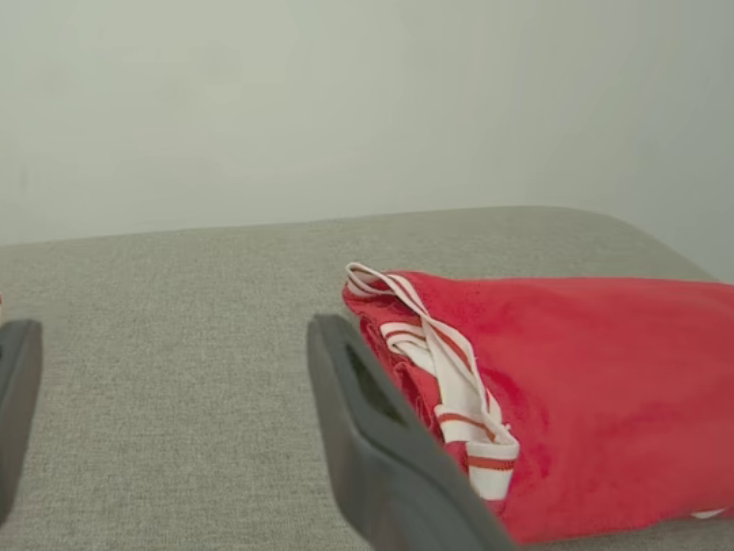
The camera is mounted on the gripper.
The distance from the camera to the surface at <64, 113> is 61 cm.
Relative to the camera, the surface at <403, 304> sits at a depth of 34 cm.
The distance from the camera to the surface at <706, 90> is 76 cm.
